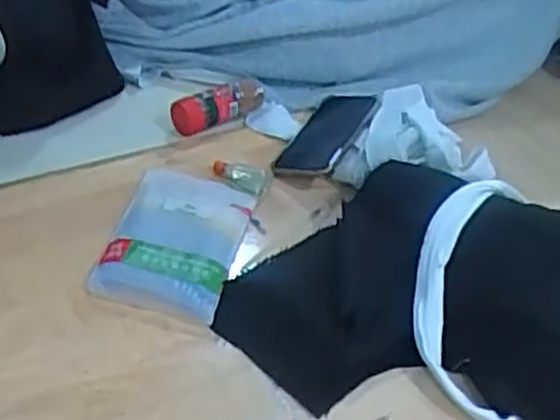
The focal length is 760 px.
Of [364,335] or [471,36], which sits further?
[471,36]

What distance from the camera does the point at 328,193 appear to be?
781 millimetres

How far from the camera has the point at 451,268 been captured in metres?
0.64

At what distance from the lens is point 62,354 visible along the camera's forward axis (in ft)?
1.95

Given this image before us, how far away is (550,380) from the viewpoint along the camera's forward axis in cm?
58.2

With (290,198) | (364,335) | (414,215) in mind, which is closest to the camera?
(364,335)

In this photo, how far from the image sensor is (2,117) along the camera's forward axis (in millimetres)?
781

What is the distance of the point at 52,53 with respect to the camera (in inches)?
31.61

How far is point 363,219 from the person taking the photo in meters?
0.70

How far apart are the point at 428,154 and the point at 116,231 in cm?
32.4

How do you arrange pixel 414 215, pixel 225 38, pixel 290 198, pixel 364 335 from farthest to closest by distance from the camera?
1. pixel 225 38
2. pixel 290 198
3. pixel 414 215
4. pixel 364 335

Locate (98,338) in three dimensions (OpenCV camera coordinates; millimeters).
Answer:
(-148, 105, 613)

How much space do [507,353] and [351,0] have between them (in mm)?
508

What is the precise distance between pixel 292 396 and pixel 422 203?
219 mm

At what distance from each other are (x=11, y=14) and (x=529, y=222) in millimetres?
541

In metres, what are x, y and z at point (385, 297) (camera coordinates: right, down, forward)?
(0.084, 0.070, 0.607)

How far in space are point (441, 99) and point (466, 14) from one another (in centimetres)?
12.7

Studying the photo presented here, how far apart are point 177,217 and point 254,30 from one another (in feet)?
1.04

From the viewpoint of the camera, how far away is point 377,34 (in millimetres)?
951

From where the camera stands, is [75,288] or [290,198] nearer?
[75,288]

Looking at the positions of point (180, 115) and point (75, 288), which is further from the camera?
point (180, 115)

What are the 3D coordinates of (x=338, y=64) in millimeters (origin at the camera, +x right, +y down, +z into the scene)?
(72, -180, 941)

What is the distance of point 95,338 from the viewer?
61.1 centimetres
